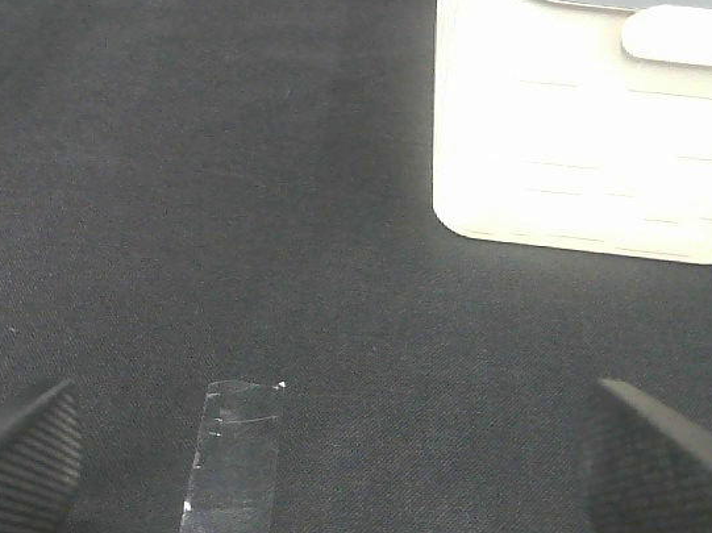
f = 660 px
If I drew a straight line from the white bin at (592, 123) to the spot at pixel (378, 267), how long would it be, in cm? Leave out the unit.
15.8
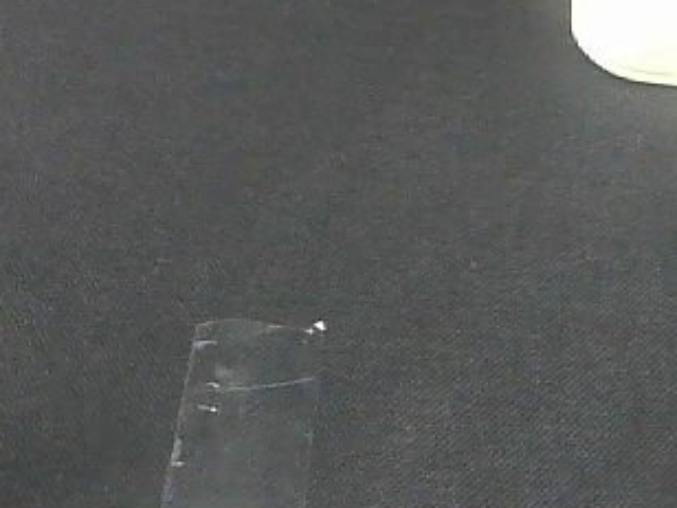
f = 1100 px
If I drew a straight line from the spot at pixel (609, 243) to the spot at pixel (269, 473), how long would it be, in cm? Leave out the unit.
14.9
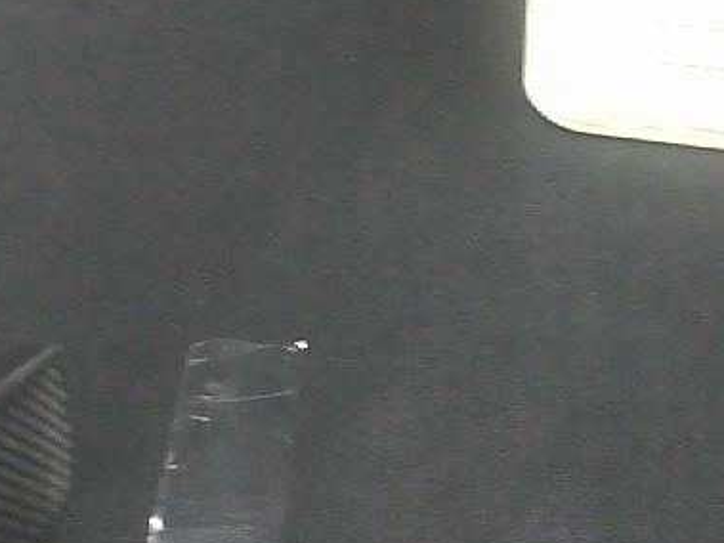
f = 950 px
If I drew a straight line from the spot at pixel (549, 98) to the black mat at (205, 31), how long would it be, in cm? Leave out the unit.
17.6
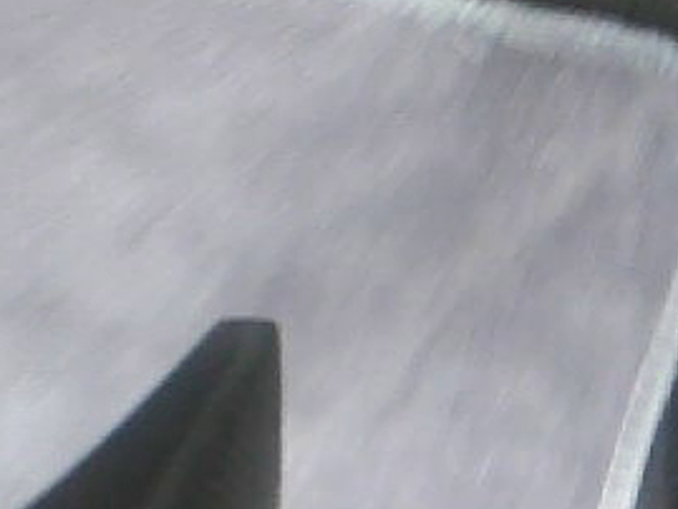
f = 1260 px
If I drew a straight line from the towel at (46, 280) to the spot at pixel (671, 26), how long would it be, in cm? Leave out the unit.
10.9
